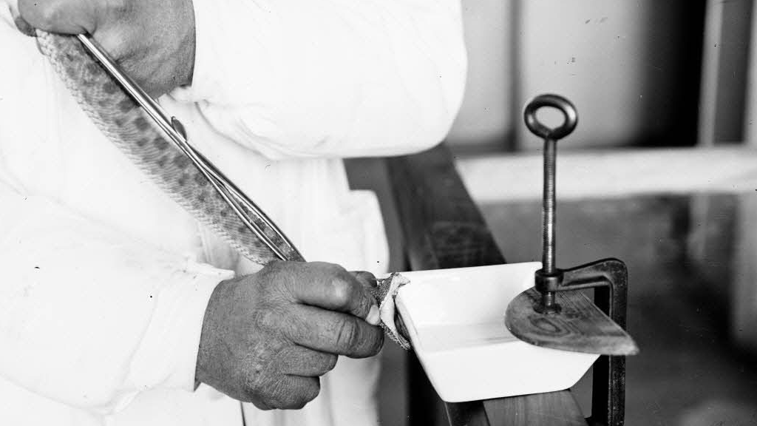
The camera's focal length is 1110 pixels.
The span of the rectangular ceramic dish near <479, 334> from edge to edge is 11.1 cm.
